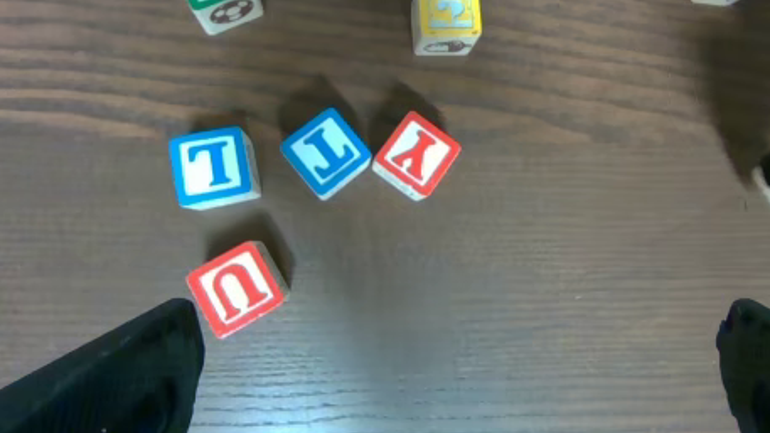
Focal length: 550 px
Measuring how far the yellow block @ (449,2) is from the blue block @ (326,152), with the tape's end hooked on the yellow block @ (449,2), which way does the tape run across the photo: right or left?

Left.

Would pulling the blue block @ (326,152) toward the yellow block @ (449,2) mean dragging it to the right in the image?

Yes.

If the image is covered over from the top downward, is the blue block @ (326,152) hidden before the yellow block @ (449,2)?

No.

